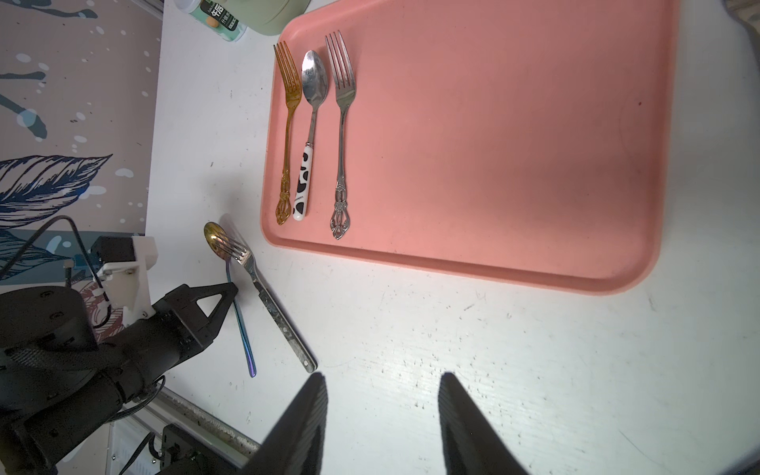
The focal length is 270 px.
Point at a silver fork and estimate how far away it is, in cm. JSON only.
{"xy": [339, 55], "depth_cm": 30.3}
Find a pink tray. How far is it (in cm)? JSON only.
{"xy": [508, 122], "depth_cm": 22.8}
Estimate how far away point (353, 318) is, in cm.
29.0
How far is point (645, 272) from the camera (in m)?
0.182
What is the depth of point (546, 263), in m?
0.211
